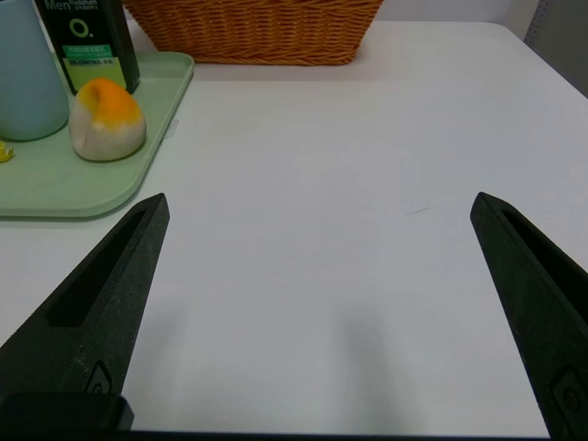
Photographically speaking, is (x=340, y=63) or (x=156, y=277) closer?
(x=156, y=277)

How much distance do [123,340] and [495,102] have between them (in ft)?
1.353

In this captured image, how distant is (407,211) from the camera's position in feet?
0.903

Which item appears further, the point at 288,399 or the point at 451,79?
the point at 451,79

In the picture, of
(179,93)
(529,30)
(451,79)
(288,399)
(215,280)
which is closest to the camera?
(288,399)

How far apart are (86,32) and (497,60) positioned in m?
0.442

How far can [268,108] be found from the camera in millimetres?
379

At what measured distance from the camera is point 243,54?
44.6 cm

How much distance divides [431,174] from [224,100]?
210mm

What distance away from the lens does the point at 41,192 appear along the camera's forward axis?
0.925ft

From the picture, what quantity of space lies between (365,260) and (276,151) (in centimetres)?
13.0

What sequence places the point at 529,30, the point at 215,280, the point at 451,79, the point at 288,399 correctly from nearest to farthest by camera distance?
the point at 288,399, the point at 215,280, the point at 451,79, the point at 529,30

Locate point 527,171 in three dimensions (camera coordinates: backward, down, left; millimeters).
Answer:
(-311, -38, -181)

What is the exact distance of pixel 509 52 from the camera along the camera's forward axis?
0.487 m

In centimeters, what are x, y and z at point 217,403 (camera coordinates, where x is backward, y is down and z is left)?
(-17.8, 8.3, 3.5)

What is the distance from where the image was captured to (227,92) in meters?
0.402

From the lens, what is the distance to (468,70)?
0.450 meters

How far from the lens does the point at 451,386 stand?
18.6 centimetres

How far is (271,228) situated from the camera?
10.28 inches

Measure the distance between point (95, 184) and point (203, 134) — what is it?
100mm

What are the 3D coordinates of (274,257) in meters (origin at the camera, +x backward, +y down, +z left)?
(-0.242, 0.023, 0.012)

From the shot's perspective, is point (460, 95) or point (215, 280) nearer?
point (215, 280)

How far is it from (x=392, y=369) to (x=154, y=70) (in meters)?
0.395
